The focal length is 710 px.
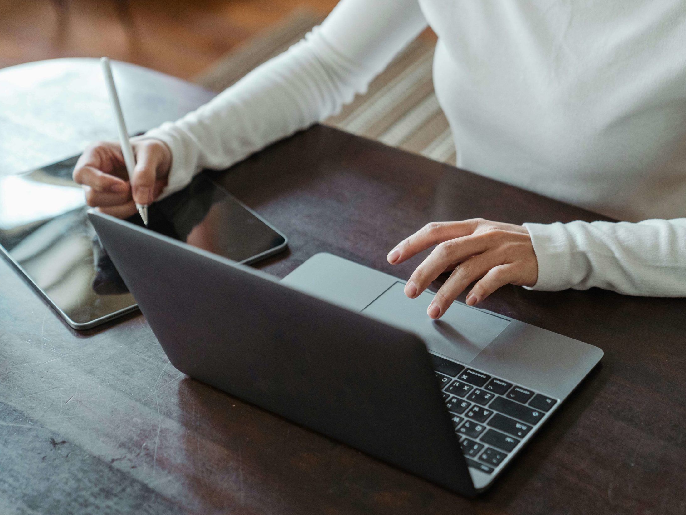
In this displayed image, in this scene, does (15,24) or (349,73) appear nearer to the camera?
(349,73)

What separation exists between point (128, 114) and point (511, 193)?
1.91 feet

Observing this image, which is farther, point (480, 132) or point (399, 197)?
point (480, 132)

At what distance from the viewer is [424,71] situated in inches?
107

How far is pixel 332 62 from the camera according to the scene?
108 centimetres

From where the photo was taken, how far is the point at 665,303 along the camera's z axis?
717mm

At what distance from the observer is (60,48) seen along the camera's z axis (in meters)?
2.94

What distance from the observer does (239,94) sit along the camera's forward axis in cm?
101

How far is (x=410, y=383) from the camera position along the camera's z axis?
455 millimetres

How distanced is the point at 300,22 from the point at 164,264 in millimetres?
2781

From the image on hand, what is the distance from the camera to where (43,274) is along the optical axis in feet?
2.51

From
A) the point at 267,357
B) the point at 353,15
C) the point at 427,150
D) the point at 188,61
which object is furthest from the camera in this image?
the point at 188,61

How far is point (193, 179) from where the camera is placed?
94cm

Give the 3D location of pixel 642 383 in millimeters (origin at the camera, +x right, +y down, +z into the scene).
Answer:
(260, 109, 623)

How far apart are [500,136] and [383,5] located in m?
0.25

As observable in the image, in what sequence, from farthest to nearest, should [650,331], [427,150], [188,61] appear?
[188,61]
[427,150]
[650,331]

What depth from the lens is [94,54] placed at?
2.91 m

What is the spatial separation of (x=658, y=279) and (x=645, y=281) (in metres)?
0.01

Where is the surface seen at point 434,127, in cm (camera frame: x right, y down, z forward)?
(30, -43, 235)

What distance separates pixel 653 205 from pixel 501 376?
0.52 m

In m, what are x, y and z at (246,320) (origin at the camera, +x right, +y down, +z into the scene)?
(-0.07, 0.04, 0.51)

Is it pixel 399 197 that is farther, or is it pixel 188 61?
pixel 188 61

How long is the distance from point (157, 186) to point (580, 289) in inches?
20.8
